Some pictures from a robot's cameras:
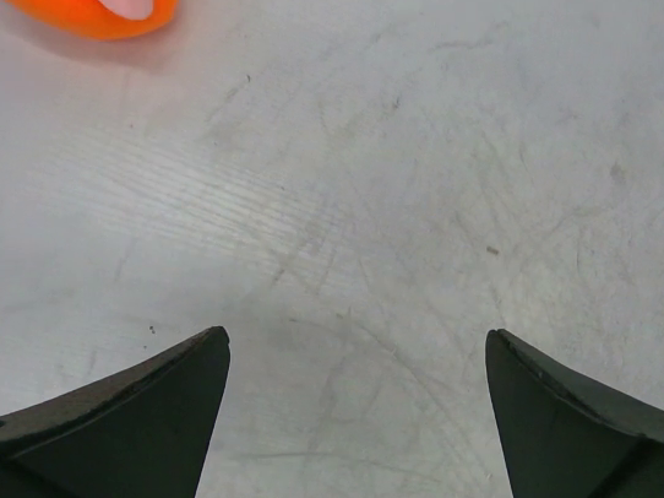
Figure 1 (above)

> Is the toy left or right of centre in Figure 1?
left
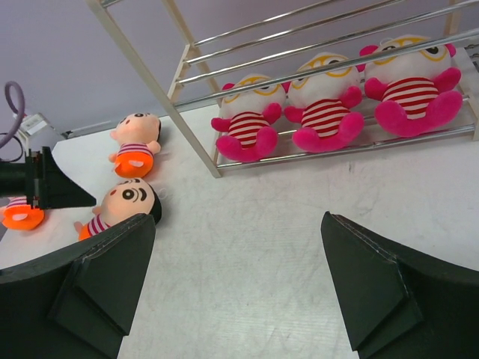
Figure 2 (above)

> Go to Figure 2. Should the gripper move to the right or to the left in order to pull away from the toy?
left
